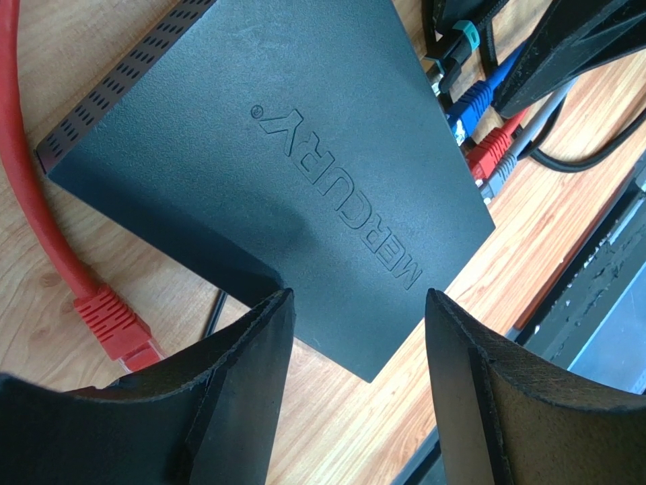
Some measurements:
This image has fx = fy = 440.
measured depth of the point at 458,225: 19.3 centimetres.
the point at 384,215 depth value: 16.5 centimetres.
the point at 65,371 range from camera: 15.0 centimetres.
